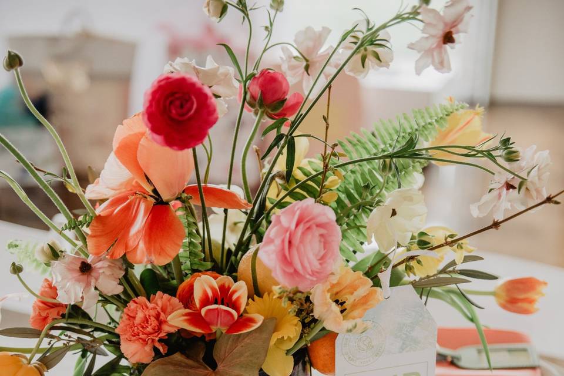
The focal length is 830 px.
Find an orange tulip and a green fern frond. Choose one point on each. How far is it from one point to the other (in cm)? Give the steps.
Orange tulip: pixel (145, 198), depth ≈ 56.8 cm
Green fern frond: pixel (370, 171), depth ≈ 64.6 cm
Difference in the image plane ≈ 16.4 cm
Depth difference = 64.6 - 56.8 = 7.8 cm
Total distance = sqrt(difference in the image plane^2 + depth difference^2) = sqrt(16.4^2 + 7.8^2) = 18.2 cm
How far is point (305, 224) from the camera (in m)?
0.51
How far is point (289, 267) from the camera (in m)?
0.51
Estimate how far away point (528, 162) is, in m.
0.57
